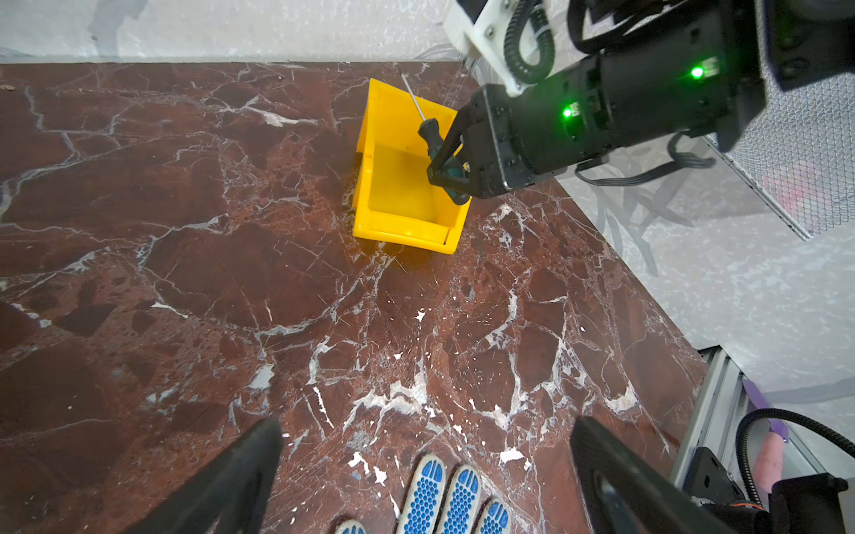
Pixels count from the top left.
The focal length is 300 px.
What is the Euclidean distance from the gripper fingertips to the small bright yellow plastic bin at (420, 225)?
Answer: Approx. 0.248 metres.
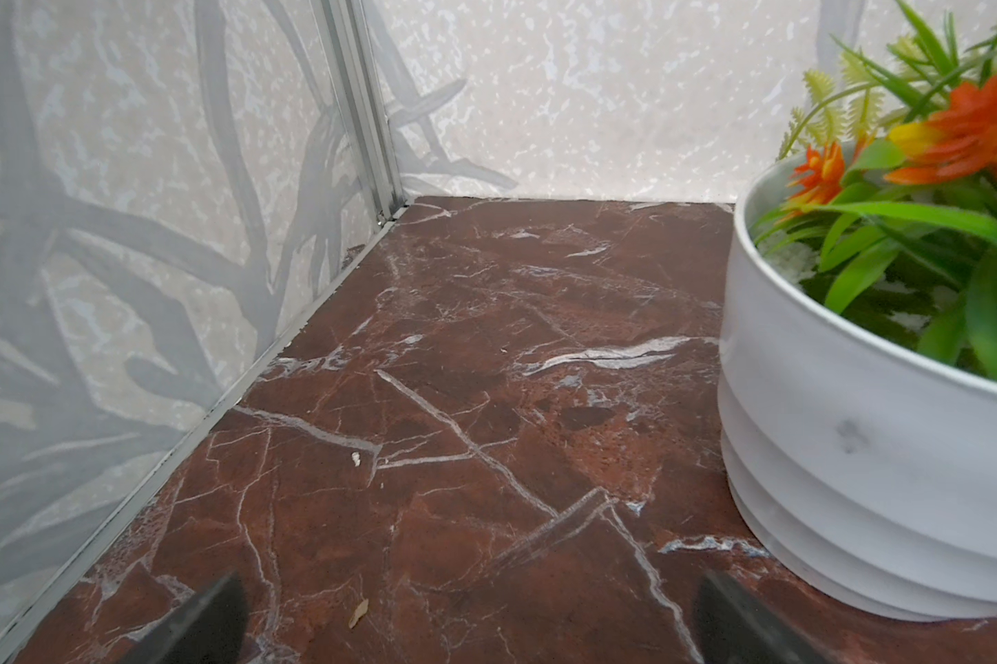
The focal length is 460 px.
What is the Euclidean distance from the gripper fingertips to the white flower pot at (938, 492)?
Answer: Approx. 0.107 metres.
